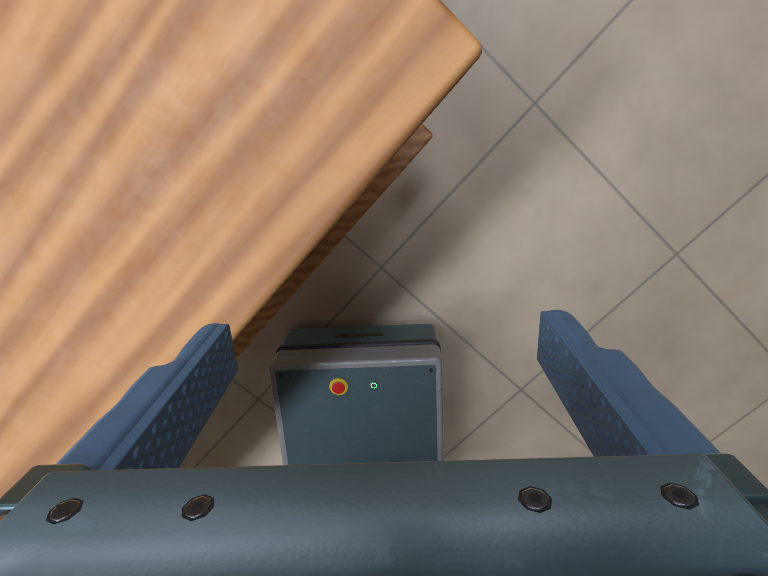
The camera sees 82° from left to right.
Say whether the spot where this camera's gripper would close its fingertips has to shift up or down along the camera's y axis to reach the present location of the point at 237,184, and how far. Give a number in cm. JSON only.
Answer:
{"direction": "up", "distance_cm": 12.4}

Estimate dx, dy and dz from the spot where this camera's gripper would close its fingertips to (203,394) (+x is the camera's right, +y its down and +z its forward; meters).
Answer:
(-0.056, 0.013, -0.026)

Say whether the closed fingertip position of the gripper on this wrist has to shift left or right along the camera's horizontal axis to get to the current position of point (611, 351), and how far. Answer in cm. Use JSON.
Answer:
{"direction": "right", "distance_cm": 6.5}

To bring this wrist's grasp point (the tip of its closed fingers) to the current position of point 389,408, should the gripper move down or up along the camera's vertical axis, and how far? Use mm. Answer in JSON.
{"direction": "down", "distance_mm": 292}

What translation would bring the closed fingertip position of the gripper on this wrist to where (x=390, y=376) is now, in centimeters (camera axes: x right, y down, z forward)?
(1.6, 20.4, 95.8)

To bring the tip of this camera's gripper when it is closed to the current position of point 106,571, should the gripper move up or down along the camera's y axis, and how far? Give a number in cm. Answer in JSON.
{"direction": "down", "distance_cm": 1.8}

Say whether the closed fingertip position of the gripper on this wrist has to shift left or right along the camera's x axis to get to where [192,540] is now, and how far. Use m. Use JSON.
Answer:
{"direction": "left", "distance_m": 0.027}

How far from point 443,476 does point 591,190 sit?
4.318 ft

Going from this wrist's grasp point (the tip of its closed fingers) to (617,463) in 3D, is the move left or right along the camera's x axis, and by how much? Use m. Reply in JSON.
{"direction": "right", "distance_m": 0.037}

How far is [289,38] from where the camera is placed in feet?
1.337

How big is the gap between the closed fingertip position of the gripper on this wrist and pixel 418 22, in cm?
35.4

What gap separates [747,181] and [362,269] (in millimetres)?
1081

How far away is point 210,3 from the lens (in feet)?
1.312

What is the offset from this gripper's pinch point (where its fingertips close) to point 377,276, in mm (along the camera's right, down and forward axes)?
(-19, -53, 1148)

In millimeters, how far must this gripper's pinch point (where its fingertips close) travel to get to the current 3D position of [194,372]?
64

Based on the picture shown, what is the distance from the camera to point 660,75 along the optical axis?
3.711ft

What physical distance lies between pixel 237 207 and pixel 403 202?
0.828 metres

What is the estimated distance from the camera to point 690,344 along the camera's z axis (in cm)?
135.9

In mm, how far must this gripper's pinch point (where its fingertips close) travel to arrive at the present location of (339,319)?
1203

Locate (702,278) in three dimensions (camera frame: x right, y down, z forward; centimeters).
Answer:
(92.7, -2.8, 129.4)
